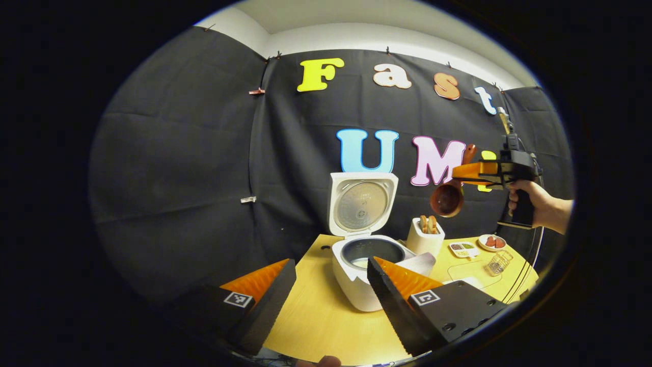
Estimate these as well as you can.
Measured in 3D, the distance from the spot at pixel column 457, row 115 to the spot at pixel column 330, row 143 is 826 mm.
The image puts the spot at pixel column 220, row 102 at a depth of 583 mm.
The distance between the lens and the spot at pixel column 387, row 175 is 500 mm.
